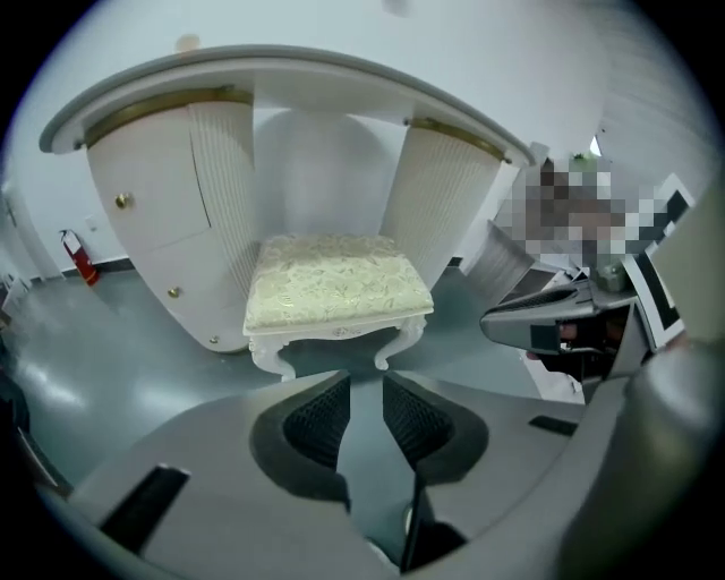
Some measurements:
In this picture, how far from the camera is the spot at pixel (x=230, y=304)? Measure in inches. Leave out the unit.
15.6

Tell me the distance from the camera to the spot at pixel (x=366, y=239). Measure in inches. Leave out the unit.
16.3

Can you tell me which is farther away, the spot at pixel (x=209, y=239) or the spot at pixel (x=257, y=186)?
spot at pixel (x=257, y=186)

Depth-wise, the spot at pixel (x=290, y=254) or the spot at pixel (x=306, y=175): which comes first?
spot at pixel (x=290, y=254)

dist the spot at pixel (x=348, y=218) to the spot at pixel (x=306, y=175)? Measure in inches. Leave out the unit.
11.0

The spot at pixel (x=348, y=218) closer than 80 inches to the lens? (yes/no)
yes

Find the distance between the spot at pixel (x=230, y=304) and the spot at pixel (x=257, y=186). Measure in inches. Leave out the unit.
20.6

